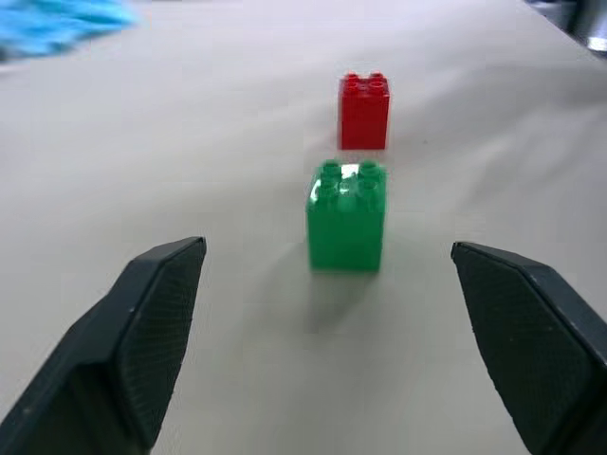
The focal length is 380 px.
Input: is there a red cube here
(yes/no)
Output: Yes
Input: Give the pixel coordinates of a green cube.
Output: [347, 217]
